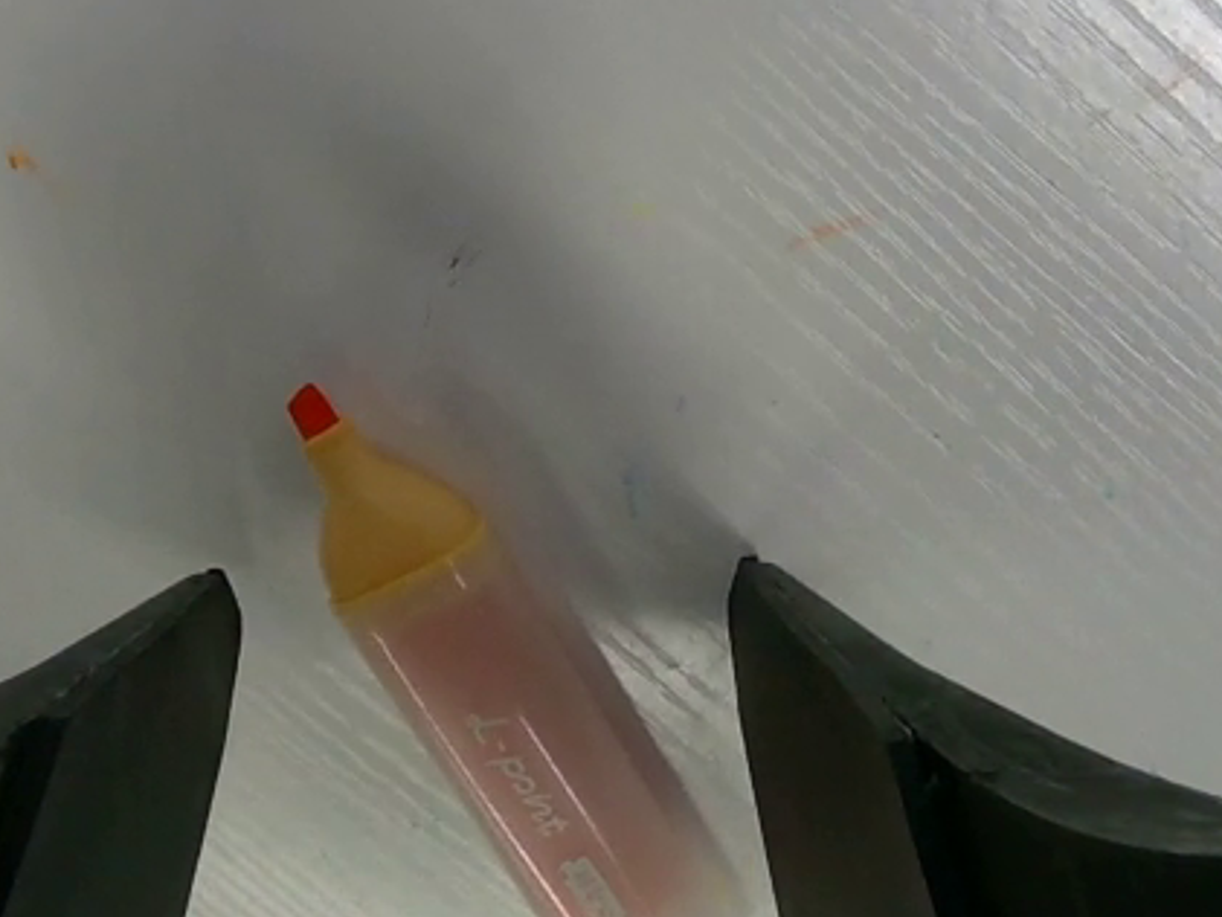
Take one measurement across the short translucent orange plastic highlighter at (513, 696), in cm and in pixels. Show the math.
Physical size ~ 2.6 cm
Opposite edges: (436, 749), (592, 644)
Apparent size = sqrt((592 - 436)**2 + (749 - 644)**2) = 188 px
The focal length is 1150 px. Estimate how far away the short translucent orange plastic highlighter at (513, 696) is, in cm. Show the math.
Distance = focal length * physical size / apparent size = 1150 * 2.6 / 188 = 15.9 cm
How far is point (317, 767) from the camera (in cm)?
17.0
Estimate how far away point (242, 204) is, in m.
0.141
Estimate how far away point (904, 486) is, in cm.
14.3
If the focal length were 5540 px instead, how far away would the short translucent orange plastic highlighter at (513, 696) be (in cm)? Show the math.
Distance = focal length * physical size / apparent size = 5540 * 2.6 / 188 = 76.6 cm
